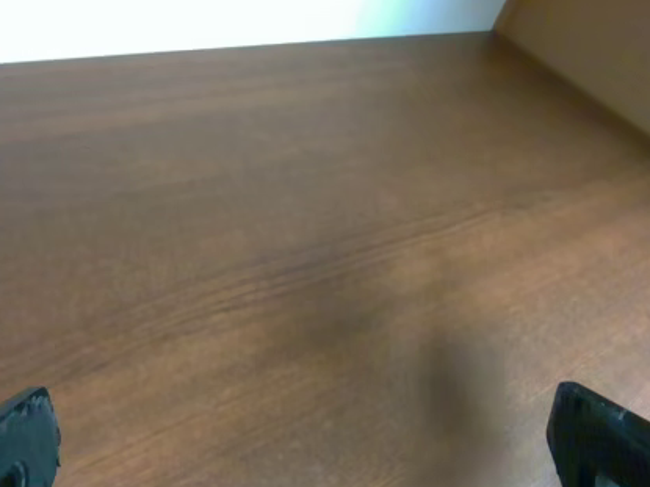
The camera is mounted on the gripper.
Say the depth of the spot at pixel (367, 147). Use cm.
Approx. 64.3 cm

distance from camera to the spot at pixel (397, 476)? Use cm.
Approx. 36.7 cm

From the camera's point of view, how much farther is the spot at pixel (386, 249) than the spot at pixel (487, 470)? Use cm.
Approx. 13.5 cm

what is distance of the spot at pixel (536, 194) to the camera
Use cm.
Approx. 67.1 cm

Estimate the real-world distance between the spot at pixel (536, 194) and the spot at pixel (397, 476). Use cm.
Approx. 44.2 cm

From the camera's point of view, which is nearer: the spot at pixel (631, 422) or the spot at pixel (345, 102)?
The spot at pixel (631, 422)

Estimate the real-world distance between the spot at pixel (386, 249) and the spot at pixel (631, 422). Use cm.
Approx. 44.7 cm

How far is the spot at pixel (367, 147) located from the spot at pixel (345, 102)? Use cm.
Approx. 10.2 cm

